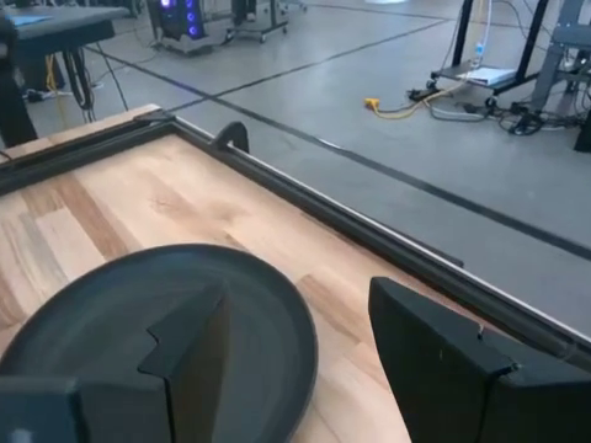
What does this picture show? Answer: It shows a gripper's black fingers over a wooden table holding a dark round plate, in a workshop-like room with equipment and cables on the floor.
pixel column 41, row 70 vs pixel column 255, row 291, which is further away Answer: Pixel column 41, row 70.
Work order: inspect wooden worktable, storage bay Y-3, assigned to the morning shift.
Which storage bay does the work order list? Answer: Bay Y-3
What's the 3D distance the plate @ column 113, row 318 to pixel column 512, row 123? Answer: 2.98 m.
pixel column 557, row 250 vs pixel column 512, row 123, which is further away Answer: Pixel column 512, row 123.
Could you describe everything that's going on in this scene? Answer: A dark round plate sits on a light wooden tabletop edged with a black rail, and the two black fingers of a gripper reach in from the bottom of the view. Beyond the table is a grey floor crossed by dark lines, with wheeled stands, cables and a yellow cord. A computer with glowing purple lights stands in the background near the top.
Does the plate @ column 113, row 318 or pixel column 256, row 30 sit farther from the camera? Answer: Pixel column 256, row 30.
